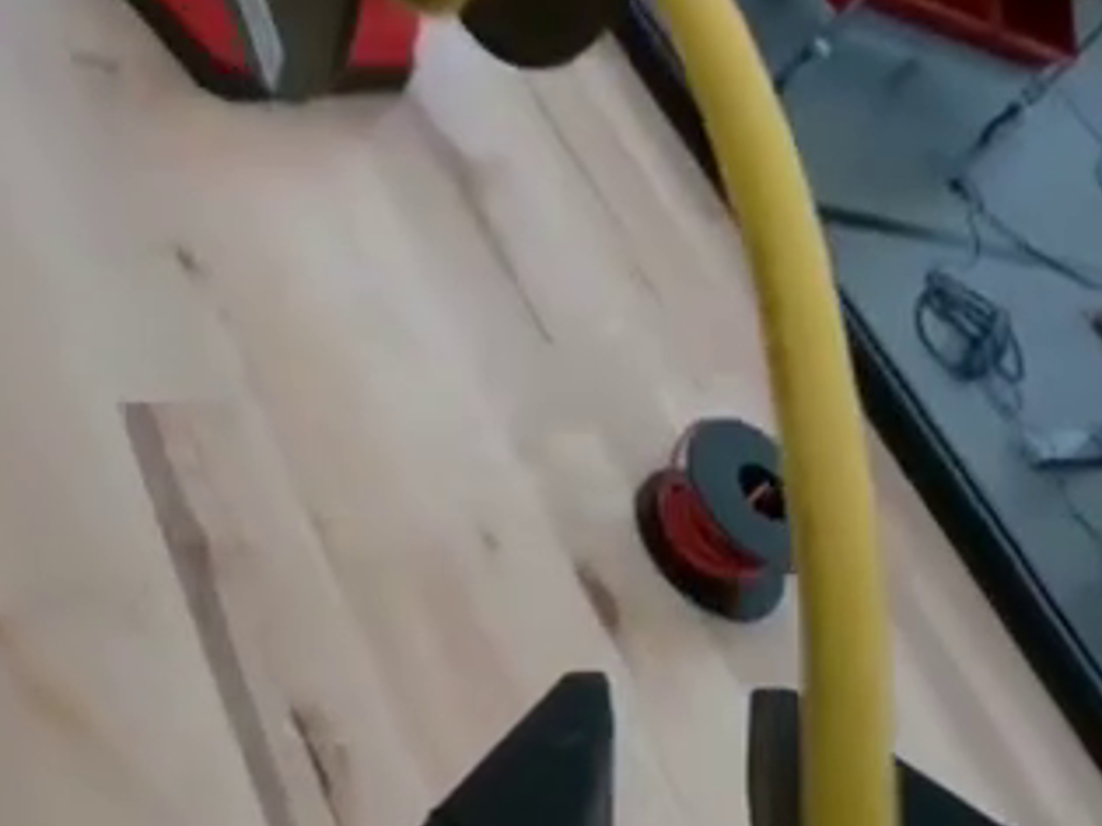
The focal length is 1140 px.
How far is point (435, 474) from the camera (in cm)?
36.9
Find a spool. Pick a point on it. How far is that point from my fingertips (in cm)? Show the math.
Where the fingertips would meet: pixel (689, 731), depth ≈ 10.9 cm
Spool: pixel (708, 498), depth ≈ 38.5 cm
Ahead = object depth - fingertip depth = 38.5 - 10.9 = 27.6 cm
Right of the fingertips ≈ 3.3 cm
Down from the fingertips ≈ -3.2 cm
Distance = √(ahead² + right² + down²) = √(27.6² + 3.3² + (-3.2)²) = 28.0 cm
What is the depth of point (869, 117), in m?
3.213
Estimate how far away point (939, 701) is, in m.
0.448
